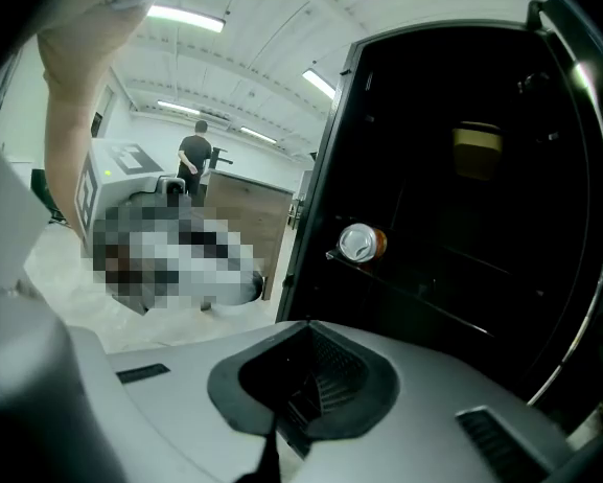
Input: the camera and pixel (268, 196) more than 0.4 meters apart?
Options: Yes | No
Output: Yes
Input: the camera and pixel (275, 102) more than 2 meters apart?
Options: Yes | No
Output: Yes
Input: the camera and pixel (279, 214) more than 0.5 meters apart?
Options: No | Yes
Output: Yes
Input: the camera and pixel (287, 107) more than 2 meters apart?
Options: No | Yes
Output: Yes
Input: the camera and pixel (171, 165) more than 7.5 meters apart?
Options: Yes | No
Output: No
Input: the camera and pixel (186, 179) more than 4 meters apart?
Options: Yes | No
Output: No
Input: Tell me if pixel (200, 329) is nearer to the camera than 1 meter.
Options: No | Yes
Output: Yes
